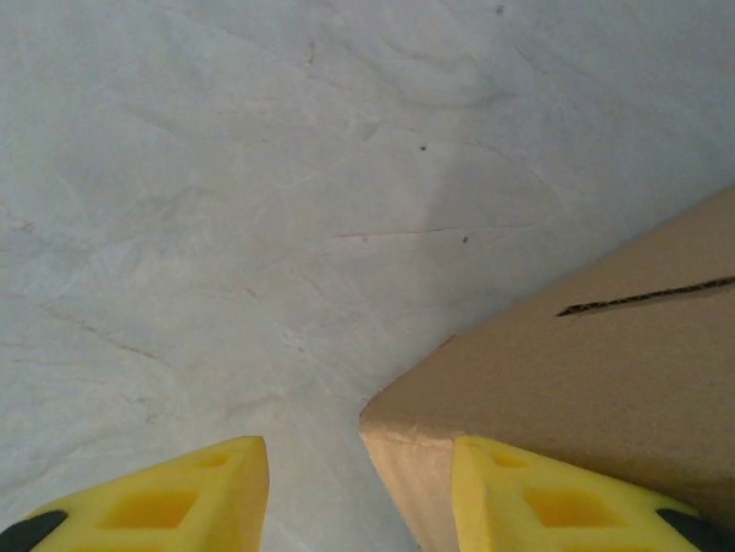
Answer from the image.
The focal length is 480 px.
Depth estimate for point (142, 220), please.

170 mm

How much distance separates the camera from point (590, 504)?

69 mm

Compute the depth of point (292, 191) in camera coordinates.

192 mm

